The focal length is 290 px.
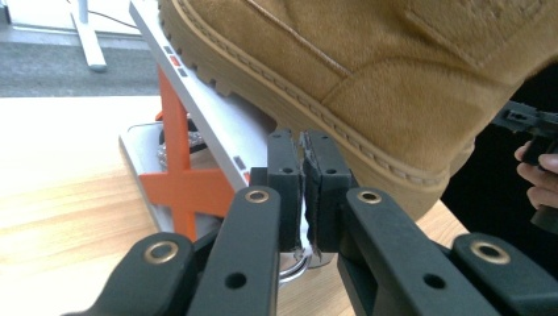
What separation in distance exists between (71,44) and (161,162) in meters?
1.379

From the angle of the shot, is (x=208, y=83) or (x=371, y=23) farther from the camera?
(x=208, y=83)

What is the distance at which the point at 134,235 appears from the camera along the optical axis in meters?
0.281

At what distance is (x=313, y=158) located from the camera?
0.095 meters

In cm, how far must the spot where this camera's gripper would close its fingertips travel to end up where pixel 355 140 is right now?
5.2

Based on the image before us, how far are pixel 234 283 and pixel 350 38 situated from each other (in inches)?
5.05

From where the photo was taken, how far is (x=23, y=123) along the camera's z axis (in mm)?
307

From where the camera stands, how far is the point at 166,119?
22.3 cm

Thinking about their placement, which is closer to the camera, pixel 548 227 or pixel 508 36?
pixel 508 36

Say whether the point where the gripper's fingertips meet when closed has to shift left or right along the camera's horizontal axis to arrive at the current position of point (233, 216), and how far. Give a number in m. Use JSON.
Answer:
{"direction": "left", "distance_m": 0.021}

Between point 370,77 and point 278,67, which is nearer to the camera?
point 370,77

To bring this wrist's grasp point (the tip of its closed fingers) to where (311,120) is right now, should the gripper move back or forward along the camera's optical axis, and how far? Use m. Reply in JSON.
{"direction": "forward", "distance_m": 0.050}

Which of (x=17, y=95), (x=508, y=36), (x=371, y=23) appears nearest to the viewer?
(x=508, y=36)

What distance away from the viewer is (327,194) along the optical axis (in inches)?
3.33

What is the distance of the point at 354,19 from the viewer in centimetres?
13.9

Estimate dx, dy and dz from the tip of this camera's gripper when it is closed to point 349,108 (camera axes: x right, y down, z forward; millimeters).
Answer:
(27, -28, 37)

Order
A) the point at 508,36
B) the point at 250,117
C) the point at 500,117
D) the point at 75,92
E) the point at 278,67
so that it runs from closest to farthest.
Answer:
the point at 508,36 → the point at 278,67 → the point at 250,117 → the point at 500,117 → the point at 75,92

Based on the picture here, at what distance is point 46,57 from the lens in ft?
3.872

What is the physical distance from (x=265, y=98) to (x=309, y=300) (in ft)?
0.797

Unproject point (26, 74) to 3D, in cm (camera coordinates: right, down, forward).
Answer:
(-96.6, -32.2, 108.7)

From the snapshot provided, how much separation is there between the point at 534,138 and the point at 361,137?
0.802 feet

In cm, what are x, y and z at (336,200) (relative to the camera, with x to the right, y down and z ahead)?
(1.7, 1.3, 8.5)

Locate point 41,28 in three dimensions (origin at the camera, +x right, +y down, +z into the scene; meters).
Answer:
(-1.063, -0.582, 1.270)

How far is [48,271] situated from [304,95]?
252 mm

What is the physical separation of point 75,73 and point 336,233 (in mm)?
1460

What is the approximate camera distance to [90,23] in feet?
4.549

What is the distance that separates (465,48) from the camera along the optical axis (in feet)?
0.380
